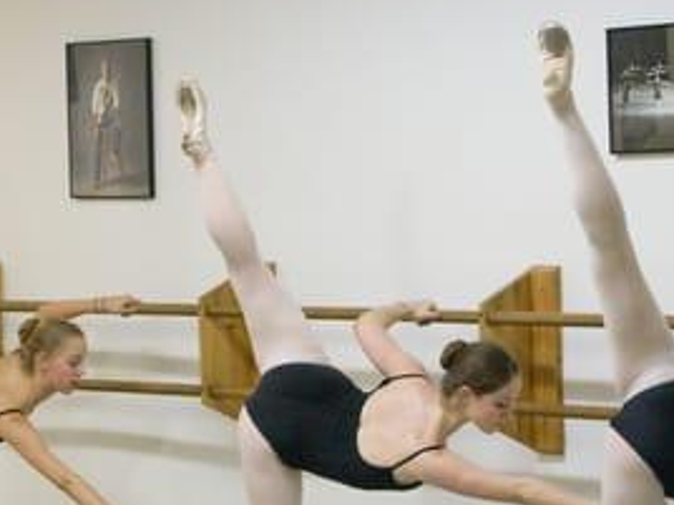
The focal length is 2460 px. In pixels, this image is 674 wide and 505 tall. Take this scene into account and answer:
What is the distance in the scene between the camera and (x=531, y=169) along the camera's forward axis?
6899 mm

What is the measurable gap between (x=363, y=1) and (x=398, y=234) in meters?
0.71

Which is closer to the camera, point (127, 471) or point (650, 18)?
point (650, 18)

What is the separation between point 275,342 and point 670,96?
124 cm

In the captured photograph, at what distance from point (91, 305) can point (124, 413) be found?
0.84 meters

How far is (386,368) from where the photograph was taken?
254 inches

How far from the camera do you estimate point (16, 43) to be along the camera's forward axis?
845 centimetres

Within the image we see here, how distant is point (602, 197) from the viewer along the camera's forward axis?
5582mm

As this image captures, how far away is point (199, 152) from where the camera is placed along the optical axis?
22.4ft

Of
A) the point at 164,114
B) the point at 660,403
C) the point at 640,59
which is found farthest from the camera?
the point at 164,114

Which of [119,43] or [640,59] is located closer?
[640,59]

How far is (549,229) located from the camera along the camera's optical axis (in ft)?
22.5

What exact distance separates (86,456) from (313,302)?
48.9 inches

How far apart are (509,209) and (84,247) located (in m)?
1.84

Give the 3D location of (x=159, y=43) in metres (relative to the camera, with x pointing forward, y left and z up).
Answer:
(7.96, 0.57, 0.68)

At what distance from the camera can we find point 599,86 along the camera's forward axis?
6719 millimetres

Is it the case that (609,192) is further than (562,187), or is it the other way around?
(562,187)

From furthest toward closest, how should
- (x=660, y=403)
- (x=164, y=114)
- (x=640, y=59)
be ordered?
(x=164, y=114) > (x=640, y=59) > (x=660, y=403)

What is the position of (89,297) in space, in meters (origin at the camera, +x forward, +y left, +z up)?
(8.19, 0.83, -0.15)

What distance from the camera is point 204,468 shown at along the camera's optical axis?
7862 millimetres

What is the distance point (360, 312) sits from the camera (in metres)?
6.92

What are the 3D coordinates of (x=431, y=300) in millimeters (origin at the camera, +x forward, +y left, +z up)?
(7038, -268, -137)

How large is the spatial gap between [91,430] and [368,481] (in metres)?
2.16
